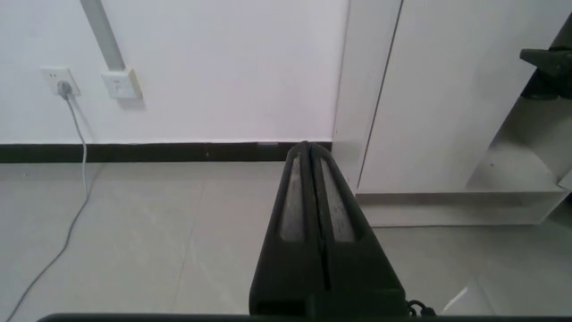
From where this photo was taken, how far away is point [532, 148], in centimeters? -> Roughly 63.7 cm from the viewpoint.
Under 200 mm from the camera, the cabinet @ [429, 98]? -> No
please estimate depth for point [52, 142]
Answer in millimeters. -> Somewhere near 738 mm.
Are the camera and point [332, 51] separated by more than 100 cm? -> No
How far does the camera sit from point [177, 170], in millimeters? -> 761 mm, roughly.
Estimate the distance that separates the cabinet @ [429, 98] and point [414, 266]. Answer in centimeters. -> It comes to 35.3 cm.
